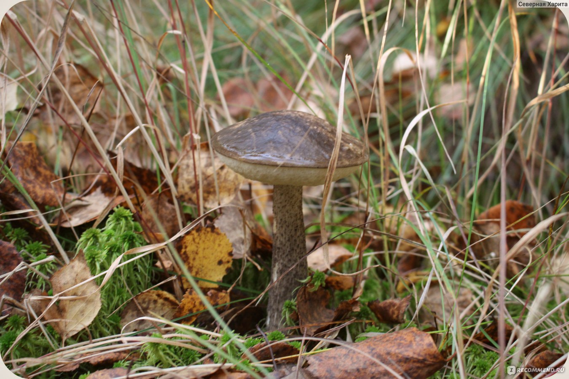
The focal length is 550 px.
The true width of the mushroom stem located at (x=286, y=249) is 1.9 cm.
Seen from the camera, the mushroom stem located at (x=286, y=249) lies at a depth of 31.2 cm.
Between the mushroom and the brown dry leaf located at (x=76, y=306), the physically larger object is the mushroom.
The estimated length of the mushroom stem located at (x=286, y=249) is 8.0 cm.
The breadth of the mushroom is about 6.9 cm.
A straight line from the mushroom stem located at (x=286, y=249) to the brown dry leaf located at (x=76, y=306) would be 11.4 cm long.
